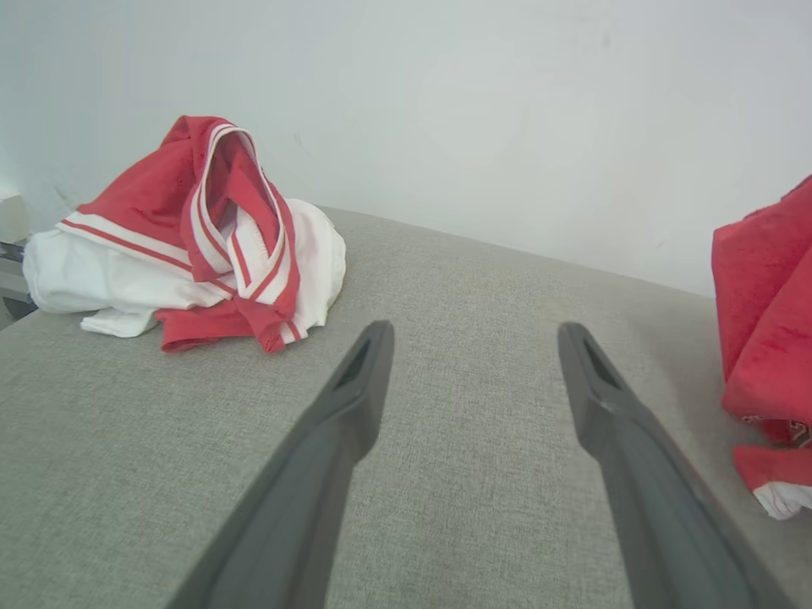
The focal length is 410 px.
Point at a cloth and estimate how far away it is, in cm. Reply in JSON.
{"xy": [179, 248], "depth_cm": 25.9}
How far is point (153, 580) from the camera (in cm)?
15.8
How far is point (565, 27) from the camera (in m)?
0.52
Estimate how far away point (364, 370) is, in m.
0.09
